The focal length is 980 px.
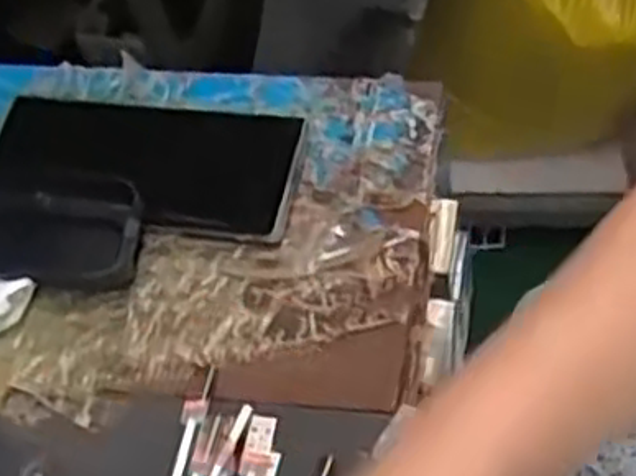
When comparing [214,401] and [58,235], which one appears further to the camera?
[58,235]

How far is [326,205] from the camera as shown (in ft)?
1.592

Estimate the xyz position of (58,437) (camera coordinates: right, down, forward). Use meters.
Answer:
(-0.115, 0.090, 0.448)

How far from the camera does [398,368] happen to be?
0.438m

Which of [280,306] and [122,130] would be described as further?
[122,130]

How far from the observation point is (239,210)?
1.683 feet

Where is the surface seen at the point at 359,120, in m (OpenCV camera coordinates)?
(0.022, -0.060, 0.509)

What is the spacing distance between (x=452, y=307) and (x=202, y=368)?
14.4 centimetres

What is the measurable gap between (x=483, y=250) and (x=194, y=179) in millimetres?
941

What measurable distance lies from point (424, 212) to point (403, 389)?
0.298 feet

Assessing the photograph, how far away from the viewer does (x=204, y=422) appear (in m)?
0.430

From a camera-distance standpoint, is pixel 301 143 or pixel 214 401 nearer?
pixel 214 401

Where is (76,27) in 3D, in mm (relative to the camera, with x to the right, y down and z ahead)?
(-385, -337, 1670)

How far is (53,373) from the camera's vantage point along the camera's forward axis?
18.10 inches

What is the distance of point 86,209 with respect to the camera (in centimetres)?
49.2

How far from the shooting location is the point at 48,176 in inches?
19.66

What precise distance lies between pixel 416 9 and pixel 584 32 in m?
0.527

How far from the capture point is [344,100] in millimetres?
516

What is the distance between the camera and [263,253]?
18.79 inches

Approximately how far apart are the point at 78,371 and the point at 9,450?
0.045 m

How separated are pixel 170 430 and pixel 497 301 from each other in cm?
90.4
